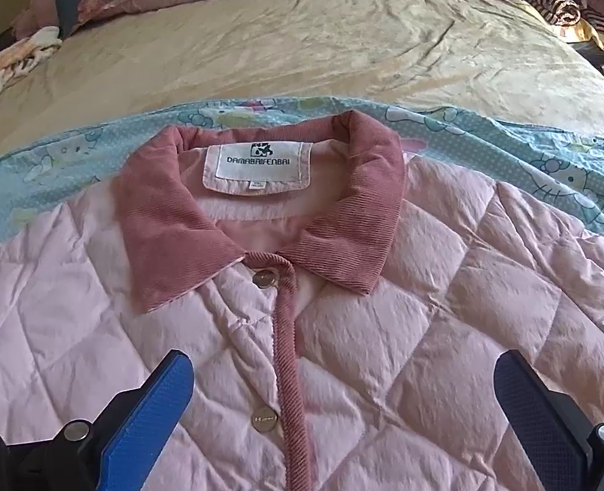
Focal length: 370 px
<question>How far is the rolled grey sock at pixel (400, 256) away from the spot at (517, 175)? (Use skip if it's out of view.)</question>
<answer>skip</answer>
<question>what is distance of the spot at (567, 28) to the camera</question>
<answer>0.955 metres</answer>
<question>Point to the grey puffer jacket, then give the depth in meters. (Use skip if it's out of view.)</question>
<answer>skip</answer>
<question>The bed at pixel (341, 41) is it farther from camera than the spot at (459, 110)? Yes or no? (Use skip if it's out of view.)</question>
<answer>yes</answer>
